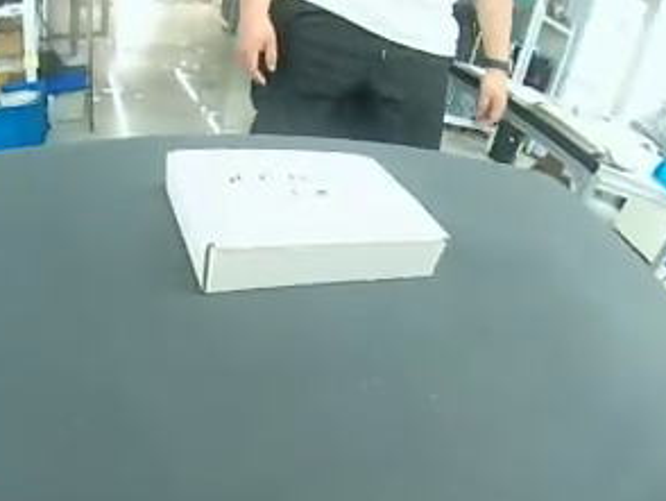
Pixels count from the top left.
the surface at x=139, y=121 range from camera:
92 in
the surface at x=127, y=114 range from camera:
95 in
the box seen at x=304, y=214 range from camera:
14 in
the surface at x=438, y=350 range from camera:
13 in
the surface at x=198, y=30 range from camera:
148 in
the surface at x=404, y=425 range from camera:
11 in
